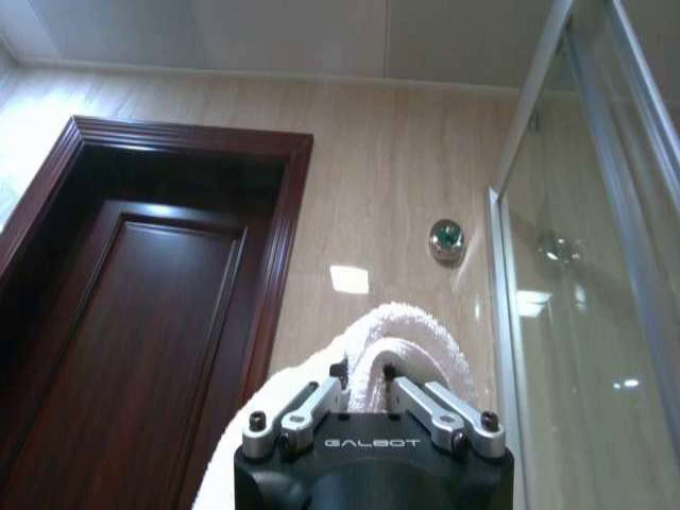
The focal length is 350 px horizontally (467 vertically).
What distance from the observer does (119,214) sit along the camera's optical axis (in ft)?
3.68

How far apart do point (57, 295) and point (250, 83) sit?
774mm

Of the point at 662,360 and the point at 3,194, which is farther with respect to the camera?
the point at 3,194

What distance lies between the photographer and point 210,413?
840 millimetres

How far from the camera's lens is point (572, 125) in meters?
0.58

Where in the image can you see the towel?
(400,340)

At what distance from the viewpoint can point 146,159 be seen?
3.607ft

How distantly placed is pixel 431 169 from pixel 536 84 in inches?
13.73

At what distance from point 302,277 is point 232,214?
362mm

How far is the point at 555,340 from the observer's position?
2.051 feet

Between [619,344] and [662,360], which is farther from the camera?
[619,344]

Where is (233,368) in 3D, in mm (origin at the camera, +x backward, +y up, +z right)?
(-886, -209, -283)

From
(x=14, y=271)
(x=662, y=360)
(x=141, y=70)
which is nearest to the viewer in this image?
(x=662, y=360)

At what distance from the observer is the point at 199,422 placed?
0.83 m

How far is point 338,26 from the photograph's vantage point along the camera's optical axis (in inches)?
41.78

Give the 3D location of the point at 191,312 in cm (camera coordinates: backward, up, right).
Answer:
(-96.1, -11.0, -42.3)

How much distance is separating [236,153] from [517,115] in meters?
0.77

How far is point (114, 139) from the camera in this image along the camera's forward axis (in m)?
1.09
